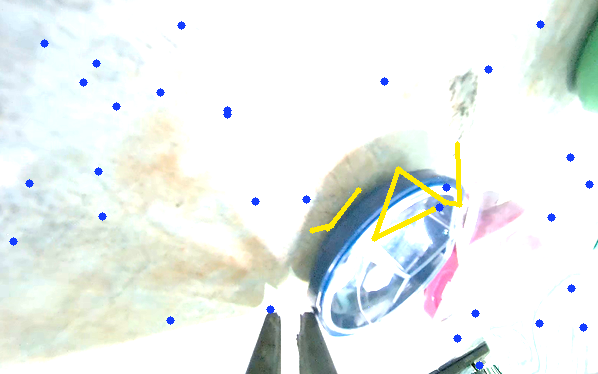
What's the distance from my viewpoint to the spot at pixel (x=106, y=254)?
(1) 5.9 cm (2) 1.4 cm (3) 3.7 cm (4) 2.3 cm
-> (1) 5.9 cm
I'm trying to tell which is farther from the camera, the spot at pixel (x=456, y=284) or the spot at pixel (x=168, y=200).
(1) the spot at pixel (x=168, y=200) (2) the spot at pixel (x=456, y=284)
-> (2) the spot at pixel (x=456, y=284)
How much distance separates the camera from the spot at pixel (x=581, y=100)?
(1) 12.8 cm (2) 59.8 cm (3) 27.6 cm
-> (1) 12.8 cm
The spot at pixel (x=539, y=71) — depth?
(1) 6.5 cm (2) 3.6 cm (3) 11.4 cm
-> (3) 11.4 cm
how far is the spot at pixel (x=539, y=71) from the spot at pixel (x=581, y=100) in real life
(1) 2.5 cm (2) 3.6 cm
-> (2) 3.6 cm
